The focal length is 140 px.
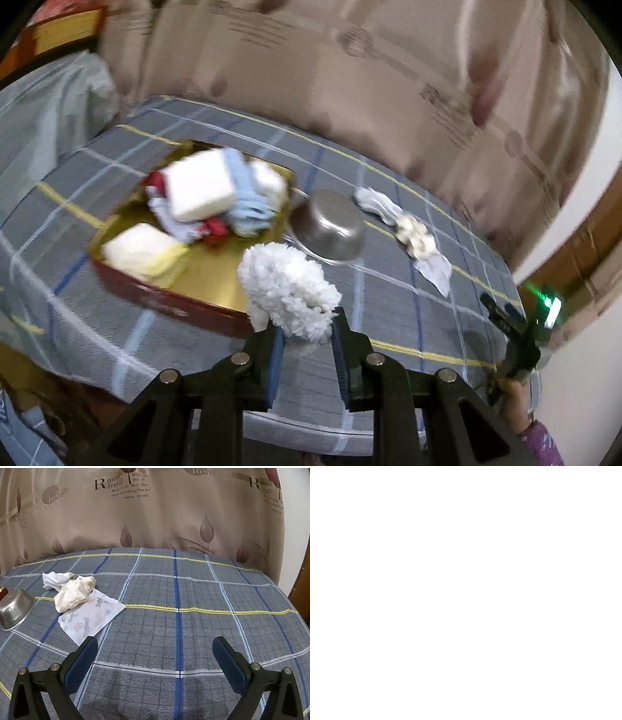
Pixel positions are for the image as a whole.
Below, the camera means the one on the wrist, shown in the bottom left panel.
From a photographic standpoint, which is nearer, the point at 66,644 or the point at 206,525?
the point at 66,644

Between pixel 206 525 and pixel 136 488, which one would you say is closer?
pixel 136 488

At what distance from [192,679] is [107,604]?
0.163 m

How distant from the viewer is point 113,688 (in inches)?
4.47

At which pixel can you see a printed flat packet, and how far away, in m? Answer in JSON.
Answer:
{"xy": [92, 618], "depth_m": 0.185}

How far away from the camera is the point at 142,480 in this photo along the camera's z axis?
0.268 metres

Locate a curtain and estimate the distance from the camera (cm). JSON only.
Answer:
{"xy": [156, 503], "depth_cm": 33.5}

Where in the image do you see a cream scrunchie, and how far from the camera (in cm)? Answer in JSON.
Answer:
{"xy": [74, 593], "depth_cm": 20.1}

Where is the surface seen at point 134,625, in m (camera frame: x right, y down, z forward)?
(-0.029, 0.045, 0.192)

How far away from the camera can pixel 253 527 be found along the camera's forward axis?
13.48 inches

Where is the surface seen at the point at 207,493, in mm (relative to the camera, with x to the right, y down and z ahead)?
(157, -304, 308)

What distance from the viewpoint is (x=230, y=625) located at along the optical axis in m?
0.191

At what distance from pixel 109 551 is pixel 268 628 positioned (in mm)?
467

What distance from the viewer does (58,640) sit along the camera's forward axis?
0.157 m

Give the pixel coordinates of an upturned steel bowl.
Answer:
[15, 609]

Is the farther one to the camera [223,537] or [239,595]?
[223,537]

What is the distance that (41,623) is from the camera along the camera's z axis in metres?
0.180

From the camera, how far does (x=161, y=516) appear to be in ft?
1.200

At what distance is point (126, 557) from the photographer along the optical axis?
385 millimetres

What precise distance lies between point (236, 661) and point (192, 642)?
0.344ft

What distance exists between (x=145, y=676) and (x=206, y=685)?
0.225ft

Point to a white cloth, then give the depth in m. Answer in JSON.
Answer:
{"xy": [55, 580], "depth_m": 0.243}
